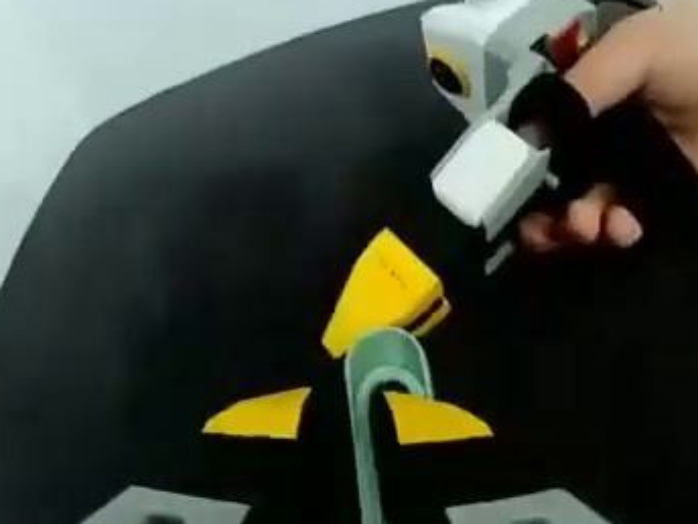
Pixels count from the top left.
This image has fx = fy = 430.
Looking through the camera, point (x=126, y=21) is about 40.5cm away.
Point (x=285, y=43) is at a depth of 44.6cm.
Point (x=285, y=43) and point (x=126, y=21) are 20.2cm apart.
